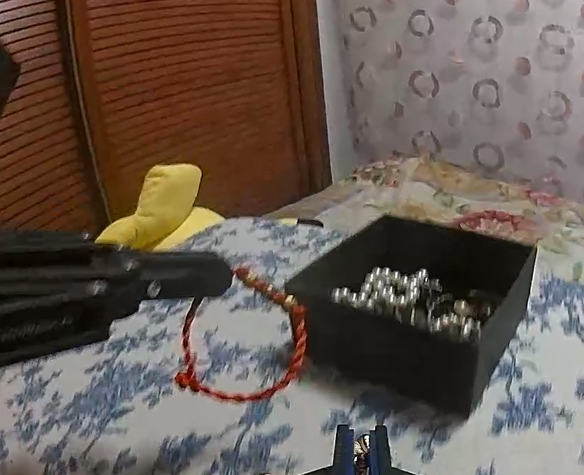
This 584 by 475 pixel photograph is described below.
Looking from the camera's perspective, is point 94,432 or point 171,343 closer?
point 94,432

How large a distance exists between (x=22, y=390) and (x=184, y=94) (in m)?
0.884

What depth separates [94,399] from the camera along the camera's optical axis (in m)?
0.282

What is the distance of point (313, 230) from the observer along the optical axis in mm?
487

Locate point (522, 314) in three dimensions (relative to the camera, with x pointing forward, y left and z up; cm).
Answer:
(27.9, -16.8, -5.1)

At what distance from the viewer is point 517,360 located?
0.811ft

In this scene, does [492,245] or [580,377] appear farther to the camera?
[492,245]

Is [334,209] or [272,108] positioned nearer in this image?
[334,209]

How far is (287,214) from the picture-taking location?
1.210 metres

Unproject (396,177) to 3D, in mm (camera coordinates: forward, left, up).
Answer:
(1387, -335, 206)

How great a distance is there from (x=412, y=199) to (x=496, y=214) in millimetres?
257

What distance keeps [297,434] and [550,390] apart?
6.25 inches

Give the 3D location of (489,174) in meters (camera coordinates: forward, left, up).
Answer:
(2.010, -0.973, 0.352)

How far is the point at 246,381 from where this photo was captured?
0.907 ft

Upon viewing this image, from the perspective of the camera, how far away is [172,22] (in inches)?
37.85

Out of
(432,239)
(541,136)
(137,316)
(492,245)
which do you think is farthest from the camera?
(541,136)

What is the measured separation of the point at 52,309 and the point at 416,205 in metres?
1.218

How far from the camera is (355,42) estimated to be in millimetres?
2166

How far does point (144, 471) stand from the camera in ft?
0.712

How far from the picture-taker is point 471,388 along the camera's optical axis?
0.201 m

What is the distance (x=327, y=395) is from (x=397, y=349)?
57 mm

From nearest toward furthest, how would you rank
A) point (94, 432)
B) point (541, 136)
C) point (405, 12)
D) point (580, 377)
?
point (580, 377), point (94, 432), point (541, 136), point (405, 12)

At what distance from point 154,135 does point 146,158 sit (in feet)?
0.194
